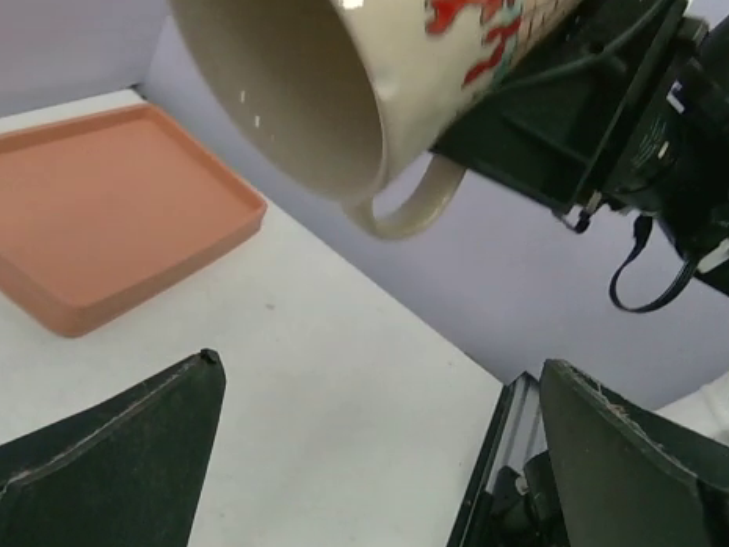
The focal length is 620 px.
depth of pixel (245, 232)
I'd say 79.7 cm.
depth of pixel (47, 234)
I'd say 63.8 cm.
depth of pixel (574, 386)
I'd say 11.9 cm.
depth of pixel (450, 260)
I'd say 89.6 cm.
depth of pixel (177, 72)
I'd say 94.5 cm.
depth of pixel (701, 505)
I'd say 6.6 cm.
